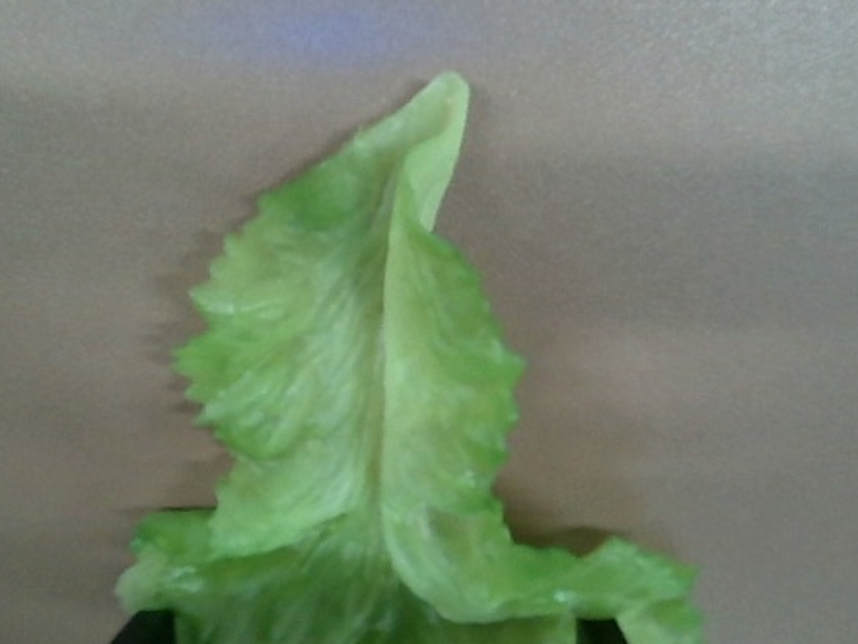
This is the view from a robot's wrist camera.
TCP centering move for the leaf at (353, 438):
left: 0 cm, up: 5 cm
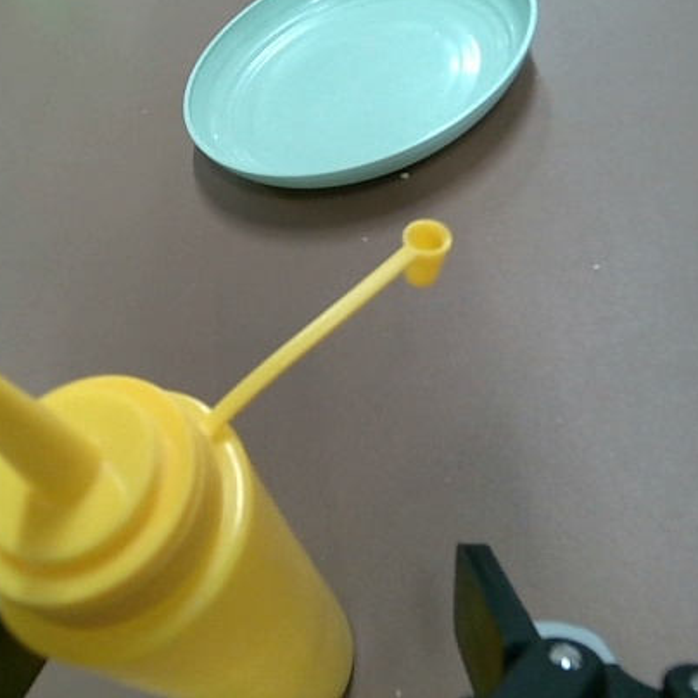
TCP centering move for the mint plate at (367, 61):
right: 5 cm, up: 18 cm
